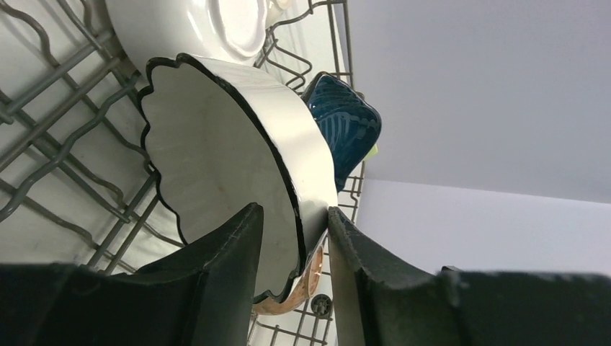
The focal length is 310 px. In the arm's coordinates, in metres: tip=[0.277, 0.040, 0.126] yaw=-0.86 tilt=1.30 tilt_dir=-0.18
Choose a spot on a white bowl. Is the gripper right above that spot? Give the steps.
White bowl: pixel (234, 143)
Spot straight below the gripper: (111, 188)
Offset right in the image ≈ 0.022 m
Offset up in the image ≈ 0.029 m
Image right, in the arm's axes = (cos(yaw), sin(yaw)) = (cos(-0.86), sin(-0.86)) = (0.652, -0.758)
Image up, in the arm's axes = (-sin(yaw), cos(yaw)) = (0.758, 0.652)
Move = offset right × image right + offset up × image up = 0.022 × (0.652, -0.758) + 0.029 × (0.758, 0.652) = (0.036, 0.002) m
Goal = tip + move = (0.277, 0.040) + (0.036, 0.002) = (0.313, 0.042) m
Distance to move = √(0.036² + 0.002²) = 0.036 m
Lined up (within 0.02 m)? 0.036 ≥ 0.02, so no
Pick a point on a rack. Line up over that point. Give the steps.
Rack: pixel (104, 223)
Spot straight below the gripper: (111, 188)
Offset right in the image ≈ -0.008 m
Offset up in the image ≈ -0.020 m
Image right, in the arm's axes = (cos(yaw), sin(yaw)) = (cos(-0.86), sin(-0.86)) = (0.652, -0.758)
Image up, in the arm's axes = (-sin(yaw), cos(yaw)) = (0.758, 0.652)
Move = offset right × image right + offset up × image up = -0.008 × (0.652, -0.758) + (-0.020) × (0.758, 0.652) = (-0.020, -0.007) m
Goal = tip + move = (0.277, 0.040) + (-0.020, -0.007) = (0.257, 0.033) m
Distance to move = √((-0.020)² + (-0.007)²) = 0.021 m
Already lined up (within 0.02 m)? 0.021 ≥ 0.02, so no
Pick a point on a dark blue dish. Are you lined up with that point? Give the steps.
Dark blue dish: pixel (349, 120)
Spot straight below the gripper: (111, 188)
Offset right in the image ≈ 0.229 m
Offset up in the image ≈ 0.031 m
Image right, in the arm's axes = (cos(yaw), sin(yaw)) = (cos(-0.86), sin(-0.86)) = (0.652, -0.758)
Image up, in the arm's axes = (-sin(yaw), cos(yaw)) = (0.758, 0.652)
Move = offset right × image right + offset up × image up = 0.229 × (0.652, -0.758) + 0.031 × (0.758, 0.652) = (0.173, -0.153) m
Goal = tip + move = (0.277, 0.040) + (0.173, -0.153) = (0.450, -0.113) m
Distance to move = √(0.173² + (-0.153)²) = 0.231 m
Lined up (within 0.02 m)? 0.231 ≥ 0.02, so no
